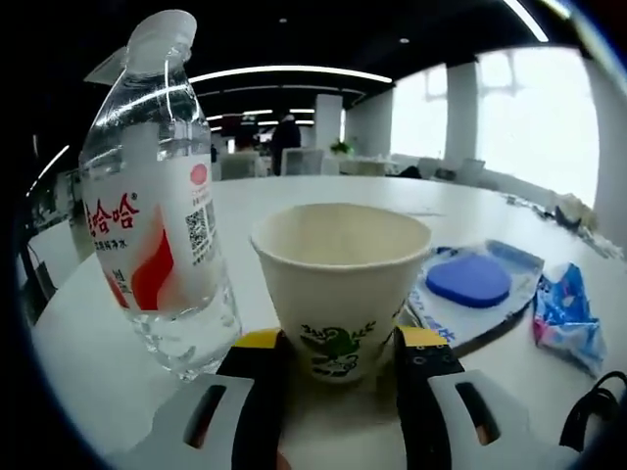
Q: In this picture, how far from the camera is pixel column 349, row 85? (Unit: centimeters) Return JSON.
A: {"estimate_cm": 413.7}
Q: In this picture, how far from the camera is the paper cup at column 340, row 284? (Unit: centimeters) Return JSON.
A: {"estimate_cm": 5.6}
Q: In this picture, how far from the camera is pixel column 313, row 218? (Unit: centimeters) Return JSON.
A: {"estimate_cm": 10.5}
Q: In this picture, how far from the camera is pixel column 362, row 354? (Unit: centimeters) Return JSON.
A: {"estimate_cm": 7.9}
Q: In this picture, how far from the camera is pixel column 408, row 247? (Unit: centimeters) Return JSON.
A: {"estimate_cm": 9.5}
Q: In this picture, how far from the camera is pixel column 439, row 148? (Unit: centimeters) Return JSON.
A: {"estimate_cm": 279.0}
